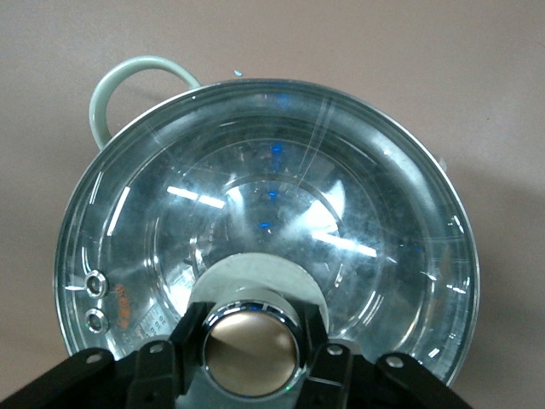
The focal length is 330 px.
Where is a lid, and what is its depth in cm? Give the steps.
Location: (290, 170)
Opposite edges: (67, 209), (472, 239)
Span in pixels = sqrt((472 - 67)^2 + (239 - 209)^2) = 406 px
Real span ≈ 21.2 cm
Depth = focal length * real span / span in pixels = 330 * 21.2 / 406 = 17.2 cm
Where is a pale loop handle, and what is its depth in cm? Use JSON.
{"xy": [137, 64], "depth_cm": 18.3}
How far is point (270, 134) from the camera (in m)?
0.178
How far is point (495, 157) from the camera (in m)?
0.304
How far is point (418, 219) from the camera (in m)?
0.175
